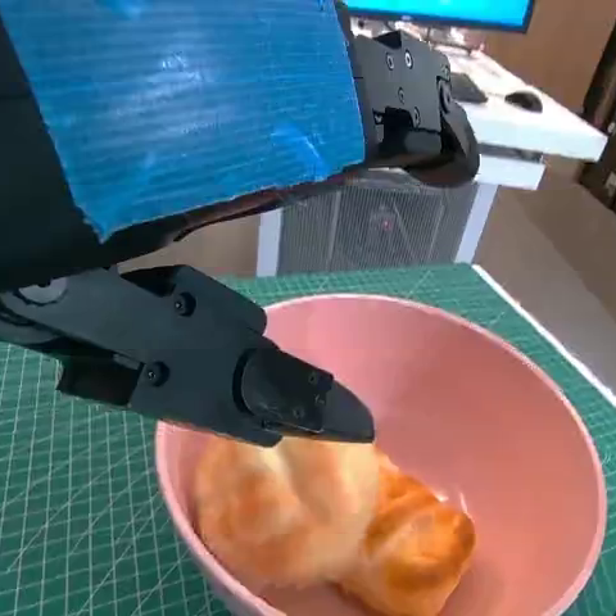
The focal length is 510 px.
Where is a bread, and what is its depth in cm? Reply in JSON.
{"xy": [420, 539], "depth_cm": 20.9}
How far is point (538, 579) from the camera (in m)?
0.20
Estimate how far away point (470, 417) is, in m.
0.29
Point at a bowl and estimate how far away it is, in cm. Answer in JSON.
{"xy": [471, 417], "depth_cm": 29.5}
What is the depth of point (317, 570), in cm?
19.0
